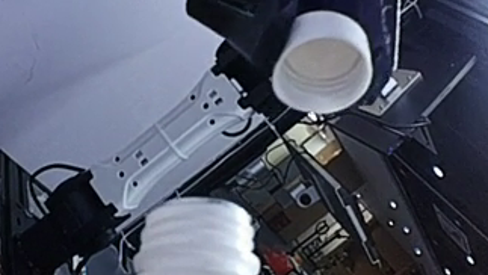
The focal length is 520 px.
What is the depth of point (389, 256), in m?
5.55
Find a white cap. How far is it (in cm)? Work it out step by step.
Position in the image: (325, 68)
Opposite edges: (306, 110), (348, 17)
Size in the image = √((348 - 306)² + (110 - 17)²) = 102 px
True size ≈ 2.6 cm
Depth = focal length · true size / size in the image = 520 · 2.6 / 102 = 13.3 cm
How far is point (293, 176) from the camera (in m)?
1.01
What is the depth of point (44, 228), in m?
0.59
